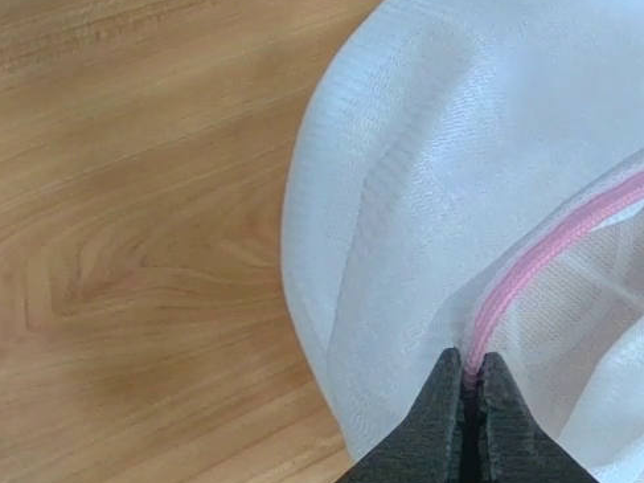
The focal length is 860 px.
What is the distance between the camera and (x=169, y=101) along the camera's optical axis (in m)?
0.24

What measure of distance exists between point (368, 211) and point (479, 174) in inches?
1.01

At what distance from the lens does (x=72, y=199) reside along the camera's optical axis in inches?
8.96

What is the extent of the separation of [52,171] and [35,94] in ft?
0.06

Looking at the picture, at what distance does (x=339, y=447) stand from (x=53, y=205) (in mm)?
98

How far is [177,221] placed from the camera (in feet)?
0.77

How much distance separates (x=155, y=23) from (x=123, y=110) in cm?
2.5

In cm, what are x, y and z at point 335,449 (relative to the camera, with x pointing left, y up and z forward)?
(-0.4, -5.9, 24.4)

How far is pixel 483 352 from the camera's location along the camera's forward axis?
0.454 ft

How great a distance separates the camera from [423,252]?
0.562 feet

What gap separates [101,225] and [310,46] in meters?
0.07

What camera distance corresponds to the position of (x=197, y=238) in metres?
0.24

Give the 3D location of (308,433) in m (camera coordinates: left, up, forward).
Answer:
(0.003, -0.053, 0.242)

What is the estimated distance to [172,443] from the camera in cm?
23.1

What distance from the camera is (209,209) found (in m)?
0.24

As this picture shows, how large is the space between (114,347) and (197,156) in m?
0.05

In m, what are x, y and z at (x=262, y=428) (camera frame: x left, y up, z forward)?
(0.015, -0.051, 0.238)

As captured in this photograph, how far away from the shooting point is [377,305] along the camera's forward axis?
17.5cm
